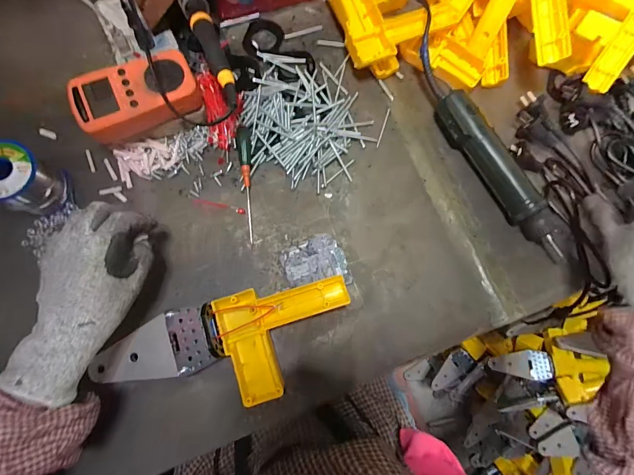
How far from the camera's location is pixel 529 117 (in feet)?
1.490

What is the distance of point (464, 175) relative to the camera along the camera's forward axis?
0.446 metres

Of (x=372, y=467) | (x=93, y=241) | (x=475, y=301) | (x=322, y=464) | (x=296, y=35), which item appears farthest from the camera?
(x=296, y=35)

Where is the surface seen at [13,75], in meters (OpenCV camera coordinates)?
(-0.452, -0.242, 0.496)

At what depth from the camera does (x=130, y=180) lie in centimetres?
40.2

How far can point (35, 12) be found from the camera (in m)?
0.518

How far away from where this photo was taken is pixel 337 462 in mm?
336

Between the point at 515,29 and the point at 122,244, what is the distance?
0.595m

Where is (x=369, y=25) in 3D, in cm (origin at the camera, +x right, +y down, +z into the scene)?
(7.0, -28.0, 43.9)

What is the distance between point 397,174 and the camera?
0.432m

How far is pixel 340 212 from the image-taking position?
41.7 cm

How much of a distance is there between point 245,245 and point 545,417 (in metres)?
0.936

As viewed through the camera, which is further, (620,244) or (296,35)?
(296,35)

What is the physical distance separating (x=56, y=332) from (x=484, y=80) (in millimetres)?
570

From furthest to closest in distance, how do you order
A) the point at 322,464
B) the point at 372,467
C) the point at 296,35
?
the point at 296,35
the point at 322,464
the point at 372,467

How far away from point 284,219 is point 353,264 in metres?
0.101

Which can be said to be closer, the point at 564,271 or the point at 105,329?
the point at 105,329

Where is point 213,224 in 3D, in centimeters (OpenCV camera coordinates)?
(-12.6, -1.6, 40.5)

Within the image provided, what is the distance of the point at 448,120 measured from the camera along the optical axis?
0.429m

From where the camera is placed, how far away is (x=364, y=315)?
0.395 m

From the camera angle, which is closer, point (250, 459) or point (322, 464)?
point (322, 464)

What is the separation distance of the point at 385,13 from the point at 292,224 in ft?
1.085

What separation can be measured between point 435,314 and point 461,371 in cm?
65.1
